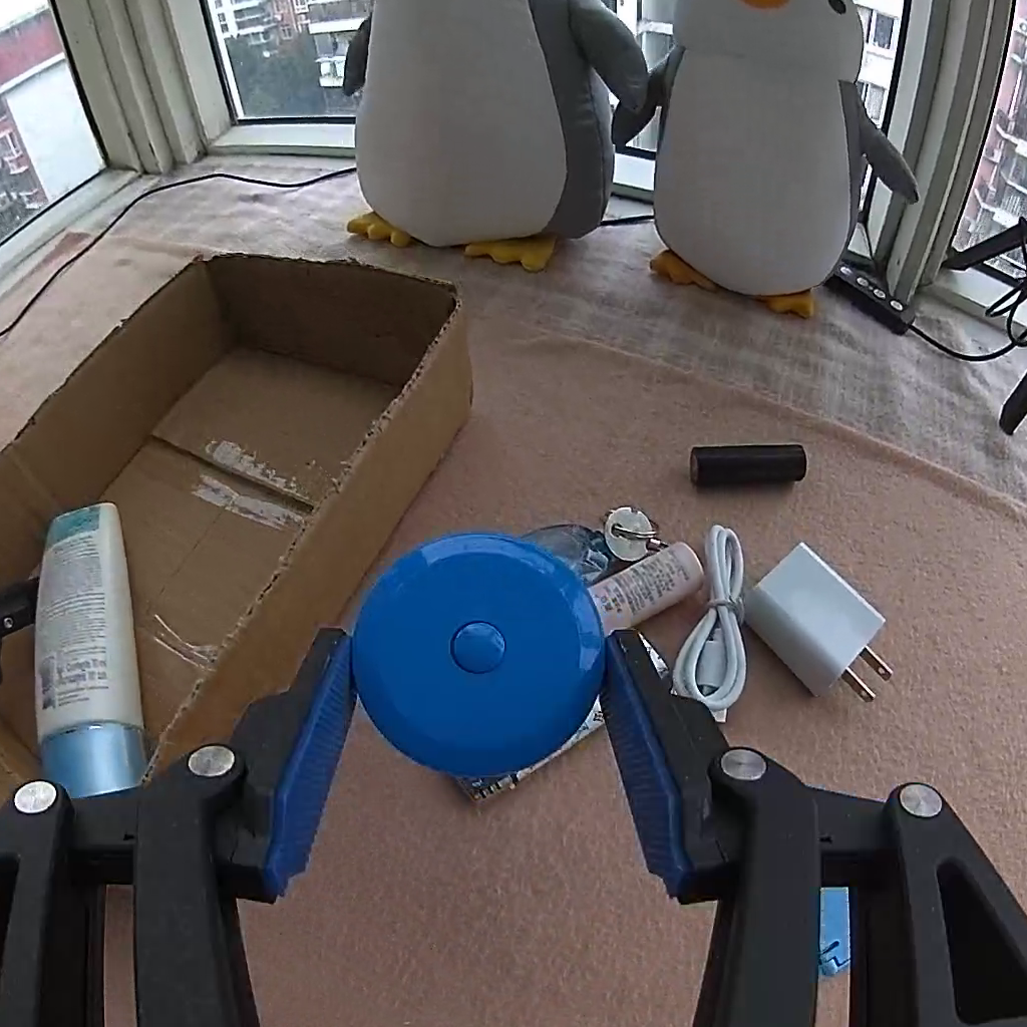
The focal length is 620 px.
**In a mirror-image copy of this picture, where would the white lotion tube at x=86, y=630 be relative to the white charger: left or right?**
right

**If you crop this photo a little at a time from the top edge, which of the pink tube at x=648, y=585 or the blue card at x=833, y=931 gets cut off first?**
the pink tube

**After turning the image a quarter turn clockwise, would the round blue tape measure sit above or below the black cylinder at x=748, y=466?**
above

**Is `depth(the black cylinder at x=748, y=466) - depth(the round blue tape measure)` negative or positive?**
positive

**To hold on to the blue card at x=833, y=931 with a single half-width crop, which side should I cut away, right or left?**
left

**Sorting the white lotion tube at x=86, y=630 and the blue card at x=833, y=931 by pixel x in ascending order, which comes first, the blue card at x=833, y=931 or the white lotion tube at x=86, y=630?**
the white lotion tube

